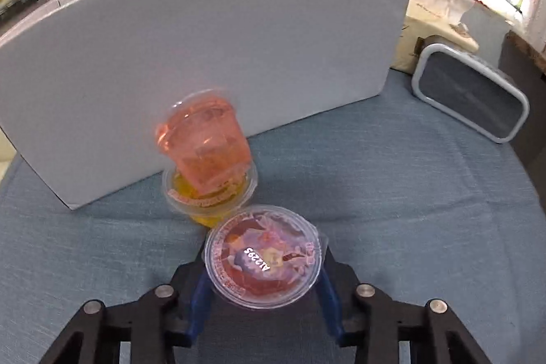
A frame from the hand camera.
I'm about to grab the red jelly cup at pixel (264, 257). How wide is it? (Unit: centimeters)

~4.8 centimeters

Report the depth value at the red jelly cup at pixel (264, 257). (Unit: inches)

~3.9 inches

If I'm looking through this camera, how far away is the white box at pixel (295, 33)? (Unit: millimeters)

~128 millimeters

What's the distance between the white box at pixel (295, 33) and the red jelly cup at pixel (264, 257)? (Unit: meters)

~0.120 meters

